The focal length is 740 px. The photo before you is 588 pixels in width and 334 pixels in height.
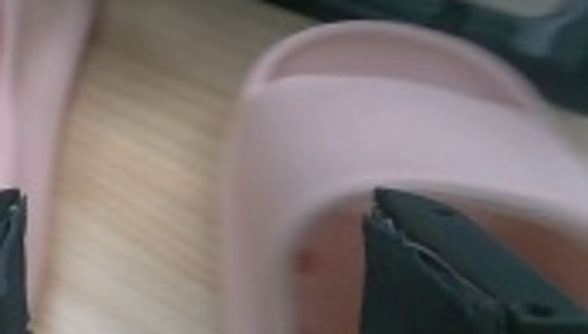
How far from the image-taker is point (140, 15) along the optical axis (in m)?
0.325

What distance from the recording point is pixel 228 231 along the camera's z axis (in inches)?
9.36

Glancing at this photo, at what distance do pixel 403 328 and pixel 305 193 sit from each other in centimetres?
7.8

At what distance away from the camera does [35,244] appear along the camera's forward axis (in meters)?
0.223

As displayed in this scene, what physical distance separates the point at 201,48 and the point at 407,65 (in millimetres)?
98

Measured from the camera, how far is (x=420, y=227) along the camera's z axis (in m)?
0.095

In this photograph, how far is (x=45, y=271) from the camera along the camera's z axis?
0.224 meters

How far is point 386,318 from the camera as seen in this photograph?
0.099 metres

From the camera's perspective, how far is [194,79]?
295mm

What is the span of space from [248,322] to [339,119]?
69 mm

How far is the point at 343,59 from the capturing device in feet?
0.811

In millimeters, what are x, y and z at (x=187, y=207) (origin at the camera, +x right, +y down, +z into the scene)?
(-37, 14, 248)

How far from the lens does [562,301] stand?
0.079 metres

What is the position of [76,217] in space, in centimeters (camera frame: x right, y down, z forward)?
(-7.4, 1.7, 24.1)

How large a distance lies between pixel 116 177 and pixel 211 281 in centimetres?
5.7

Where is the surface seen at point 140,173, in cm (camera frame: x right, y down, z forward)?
(-5.5, 0.2, 25.7)

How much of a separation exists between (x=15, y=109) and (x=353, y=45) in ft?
0.367
